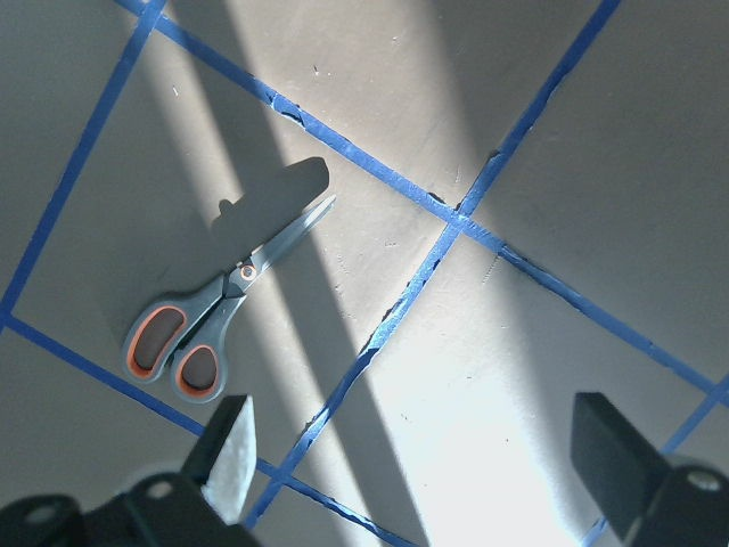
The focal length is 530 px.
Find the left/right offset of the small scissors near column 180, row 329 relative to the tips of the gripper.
14.9 centimetres to the left to line up with the small scissors near column 180, row 329.

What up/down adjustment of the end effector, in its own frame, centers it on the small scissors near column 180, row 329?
In gripper coordinates, the vertical correction needed to align with the small scissors near column 180, row 329 is 4.4 centimetres down.

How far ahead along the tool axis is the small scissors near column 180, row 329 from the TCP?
It's 20.0 centimetres.

